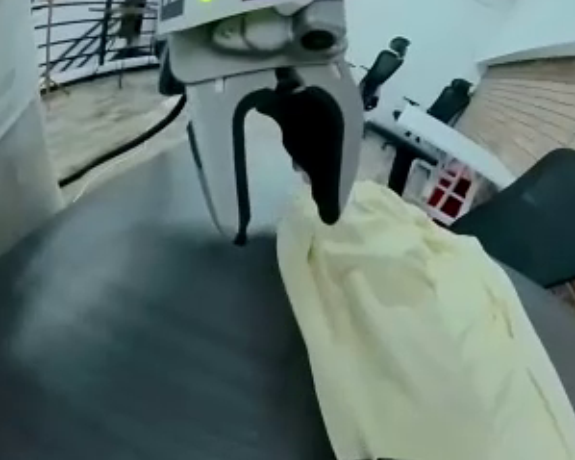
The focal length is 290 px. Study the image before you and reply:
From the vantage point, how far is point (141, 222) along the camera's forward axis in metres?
0.216

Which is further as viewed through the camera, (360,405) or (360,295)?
(360,295)

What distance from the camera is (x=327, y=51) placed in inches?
6.91

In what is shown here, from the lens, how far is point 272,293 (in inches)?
7.37

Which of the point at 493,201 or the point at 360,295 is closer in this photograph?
the point at 360,295

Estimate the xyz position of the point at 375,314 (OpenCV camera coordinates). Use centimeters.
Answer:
(5.9, 5.6, 18.5)

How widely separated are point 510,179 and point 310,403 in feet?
4.131

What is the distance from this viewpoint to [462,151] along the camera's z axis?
988mm

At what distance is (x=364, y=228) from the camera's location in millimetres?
256

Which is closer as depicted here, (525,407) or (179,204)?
(525,407)

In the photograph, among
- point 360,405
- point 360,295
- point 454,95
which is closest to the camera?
point 360,405

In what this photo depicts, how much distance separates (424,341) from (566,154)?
33.50 inches

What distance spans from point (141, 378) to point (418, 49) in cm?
396.3

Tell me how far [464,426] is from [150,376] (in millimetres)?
173

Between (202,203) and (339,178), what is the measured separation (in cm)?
11.3

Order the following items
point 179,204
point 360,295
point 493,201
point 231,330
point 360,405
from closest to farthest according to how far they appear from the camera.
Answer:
point 360,405
point 231,330
point 360,295
point 179,204
point 493,201

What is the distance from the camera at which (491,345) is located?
7.05 inches

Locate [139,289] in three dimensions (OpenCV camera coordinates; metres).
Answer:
(-0.087, 0.030, 0.169)

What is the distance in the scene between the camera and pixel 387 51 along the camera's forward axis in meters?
2.918

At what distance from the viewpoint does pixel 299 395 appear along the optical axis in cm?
13.3

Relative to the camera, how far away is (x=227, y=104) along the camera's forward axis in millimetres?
165

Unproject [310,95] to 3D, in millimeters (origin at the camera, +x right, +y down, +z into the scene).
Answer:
(12, -88, 193)

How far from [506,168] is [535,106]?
45.4cm
